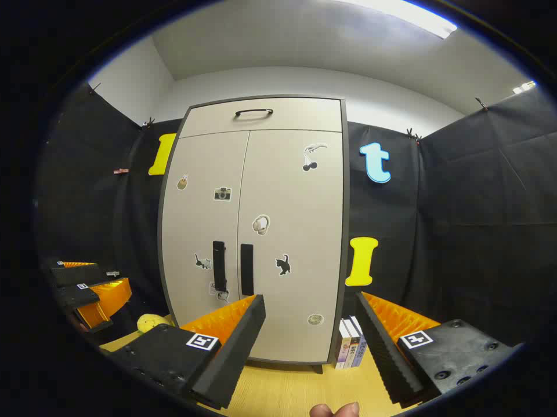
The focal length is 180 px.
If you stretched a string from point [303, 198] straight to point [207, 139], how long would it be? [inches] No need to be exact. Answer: That's roughly 15 inches.
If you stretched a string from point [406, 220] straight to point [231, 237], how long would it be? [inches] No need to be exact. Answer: That's roughly 33 inches.
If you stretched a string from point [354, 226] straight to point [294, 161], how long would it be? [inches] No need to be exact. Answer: That's roughly 22 inches.
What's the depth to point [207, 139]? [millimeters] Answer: It's 476 millimeters away.
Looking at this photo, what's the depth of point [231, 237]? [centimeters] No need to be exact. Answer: It's about 43 centimeters away.
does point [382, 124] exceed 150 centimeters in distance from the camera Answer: No
